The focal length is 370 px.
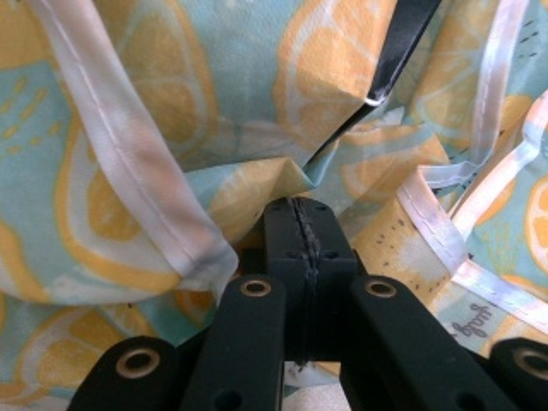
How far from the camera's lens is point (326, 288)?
0.08 meters

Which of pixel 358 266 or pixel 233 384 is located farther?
pixel 358 266

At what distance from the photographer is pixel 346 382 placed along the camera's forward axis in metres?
0.08

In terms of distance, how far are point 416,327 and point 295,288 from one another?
2.7cm

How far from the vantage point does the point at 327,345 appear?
0.08 m

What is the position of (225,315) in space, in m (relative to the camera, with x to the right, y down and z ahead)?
(-0.008, 0.019, 0.064)

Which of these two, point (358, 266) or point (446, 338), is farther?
point (358, 266)

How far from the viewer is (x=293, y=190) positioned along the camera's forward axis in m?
0.11

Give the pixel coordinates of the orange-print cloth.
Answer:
[112,129]

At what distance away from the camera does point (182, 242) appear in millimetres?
84

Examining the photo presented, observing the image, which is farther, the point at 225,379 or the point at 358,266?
the point at 358,266

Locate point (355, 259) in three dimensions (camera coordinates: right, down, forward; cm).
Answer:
(1.7, 1.2, 8.1)

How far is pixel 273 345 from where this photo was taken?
0.06 m

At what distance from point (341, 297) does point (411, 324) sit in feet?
0.06

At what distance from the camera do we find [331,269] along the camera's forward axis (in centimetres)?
8.0

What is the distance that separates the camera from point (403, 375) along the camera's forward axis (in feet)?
0.17

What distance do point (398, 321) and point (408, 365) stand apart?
0.01 meters

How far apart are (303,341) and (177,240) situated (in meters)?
0.04
